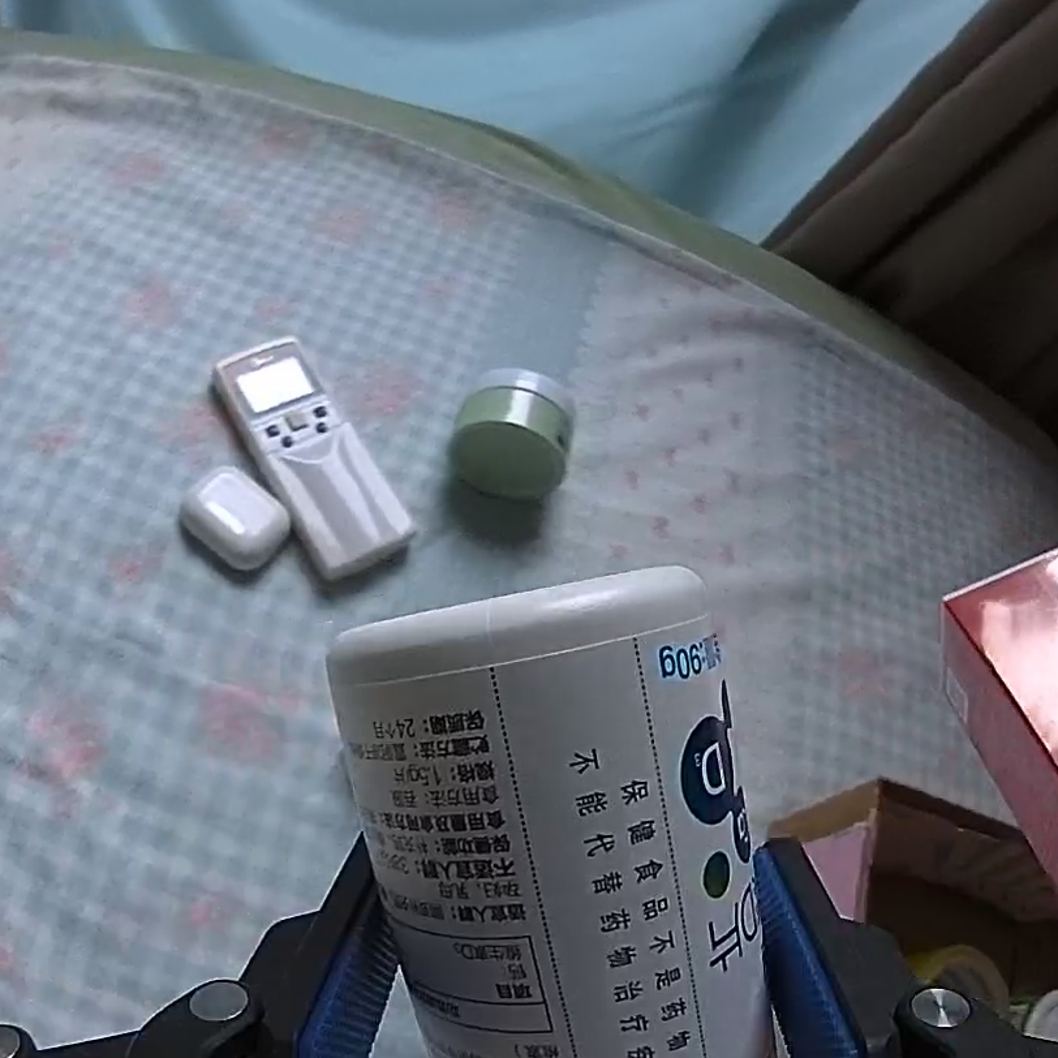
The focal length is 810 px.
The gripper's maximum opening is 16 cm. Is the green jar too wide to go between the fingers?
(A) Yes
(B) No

(B) No

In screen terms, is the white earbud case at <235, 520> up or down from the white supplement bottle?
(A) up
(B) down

(A) up

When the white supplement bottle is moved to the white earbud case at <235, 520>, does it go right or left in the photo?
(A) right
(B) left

(B) left

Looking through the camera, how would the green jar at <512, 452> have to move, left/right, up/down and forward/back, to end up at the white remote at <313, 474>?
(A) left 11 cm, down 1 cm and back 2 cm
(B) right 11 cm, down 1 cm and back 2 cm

(A) left 11 cm, down 1 cm and back 2 cm

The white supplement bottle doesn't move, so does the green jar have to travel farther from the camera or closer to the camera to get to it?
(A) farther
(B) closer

(B) closer

